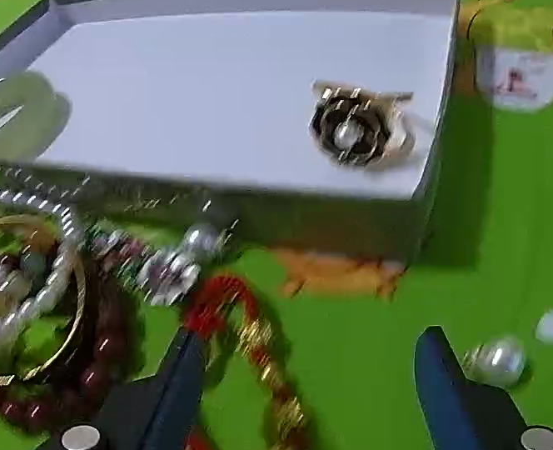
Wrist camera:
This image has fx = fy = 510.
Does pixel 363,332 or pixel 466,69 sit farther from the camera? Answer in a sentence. Pixel 466,69 is further.
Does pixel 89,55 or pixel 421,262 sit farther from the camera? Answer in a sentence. Pixel 89,55 is further.
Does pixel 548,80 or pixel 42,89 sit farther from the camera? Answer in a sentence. Pixel 42,89 is further.
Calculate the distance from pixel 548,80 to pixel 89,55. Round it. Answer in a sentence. That's roughly 27 cm.
